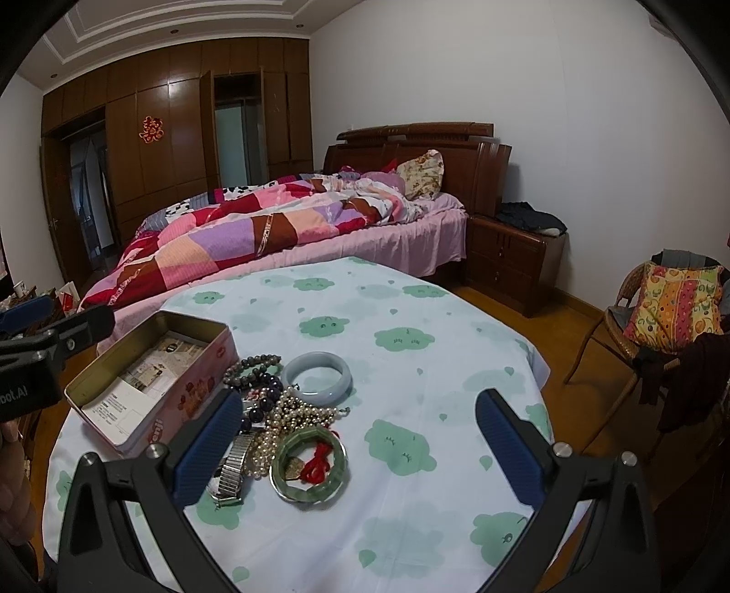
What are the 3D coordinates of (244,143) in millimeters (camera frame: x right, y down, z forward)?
(-1624, -2443, 3291)

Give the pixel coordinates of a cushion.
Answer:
(666, 314)

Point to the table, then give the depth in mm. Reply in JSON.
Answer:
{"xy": [410, 319], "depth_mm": 368}

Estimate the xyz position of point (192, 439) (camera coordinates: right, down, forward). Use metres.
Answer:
(-0.050, 0.039, 0.068)

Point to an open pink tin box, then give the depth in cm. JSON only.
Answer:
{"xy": [151, 378], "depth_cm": 27.7}

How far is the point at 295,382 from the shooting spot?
0.950 ft

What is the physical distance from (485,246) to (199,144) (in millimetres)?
3160

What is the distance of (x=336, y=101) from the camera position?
8.417ft

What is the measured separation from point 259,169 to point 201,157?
807mm

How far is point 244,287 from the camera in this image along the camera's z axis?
0.471 m

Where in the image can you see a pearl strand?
(292, 424)

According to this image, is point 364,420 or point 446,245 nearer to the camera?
point 364,420

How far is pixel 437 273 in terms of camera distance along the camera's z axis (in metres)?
1.678

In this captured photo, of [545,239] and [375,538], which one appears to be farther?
[545,239]

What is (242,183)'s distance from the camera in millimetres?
3557

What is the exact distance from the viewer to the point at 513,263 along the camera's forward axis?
1.346 meters

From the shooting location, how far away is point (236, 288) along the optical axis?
469 mm

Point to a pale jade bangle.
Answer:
(316, 376)

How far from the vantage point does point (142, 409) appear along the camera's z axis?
232mm

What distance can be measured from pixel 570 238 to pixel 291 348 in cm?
175.2

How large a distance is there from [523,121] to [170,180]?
340.7 centimetres

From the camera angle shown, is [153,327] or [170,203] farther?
[170,203]

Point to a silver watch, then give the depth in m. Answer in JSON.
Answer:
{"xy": [227, 475], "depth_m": 0.187}
